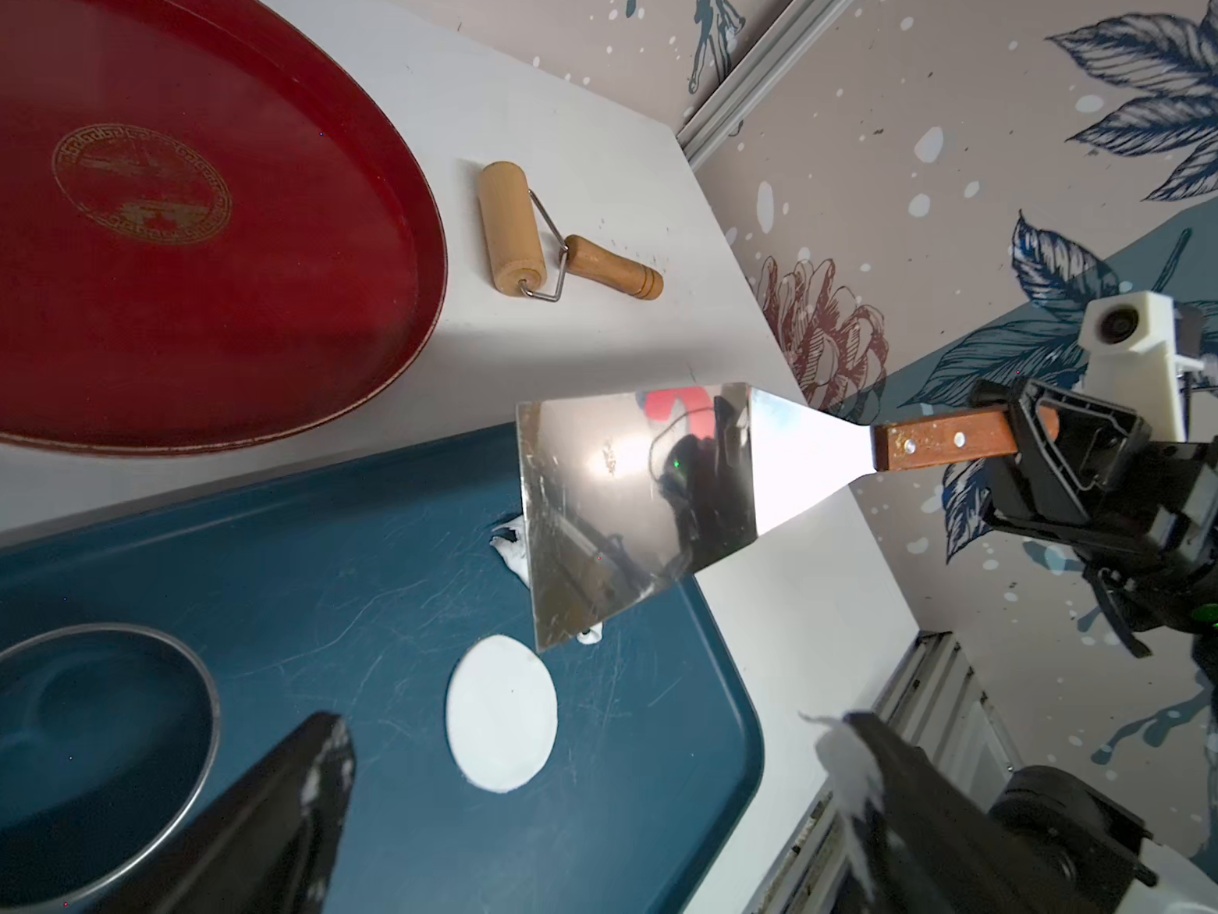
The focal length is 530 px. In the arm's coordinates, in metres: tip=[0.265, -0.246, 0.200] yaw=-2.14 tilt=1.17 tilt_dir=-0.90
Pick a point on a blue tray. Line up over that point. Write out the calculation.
Blue tray: pixel (329, 580)
Where the gripper would land: (328, 776)
Offset right in the picture ≈ -0.019 m
Offset up in the picture ≈ 0.073 m
Picture right, in the arm's axes = (cos(yaw), sin(yaw)) = (cos(-2.14), sin(-2.14)) = (-0.539, -0.842)
Picture up, in the arm's axes = (-sin(yaw), cos(yaw)) = (0.842, -0.539)
Move = offset right · picture right + offset up · picture up = -0.019 · (-0.539, -0.842) + 0.073 · (0.842, -0.539) = (0.072, -0.023) m
New position = tip + move = (0.265, -0.246) + (0.072, -0.023) = (0.337, -0.269) m
Distance to move = √(0.072² + (-0.023)²) = 0.076 m
Lined up already (within 0.02 m)? 0.076 ≥ 0.02, so no
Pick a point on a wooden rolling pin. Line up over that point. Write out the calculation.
Wooden rolling pin: pixel (511, 232)
Where the gripper would land: (328, 776)
Offset right in the picture ≈ 0.033 m
Offset up in the picture ≈ 0.321 m
Picture right, in the arm's axes = (cos(yaw), sin(yaw)) = (cos(-2.14), sin(-2.14)) = (-0.539, -0.842)
Picture up, in the arm's axes = (-sin(yaw), cos(yaw)) = (0.842, -0.539)
Move = offset right · picture right + offset up · picture up = 0.033 · (-0.539, -0.842) + 0.321 · (0.842, -0.539) = (0.252, -0.201) m
New position = tip + move = (0.265, -0.246) + (0.252, -0.201) = (0.517, -0.447) m
Distance to move = √(0.252² + (-0.201)²) = 0.322 m
Lined up already (within 0.02 m)? 0.322 ≥ 0.02, so no
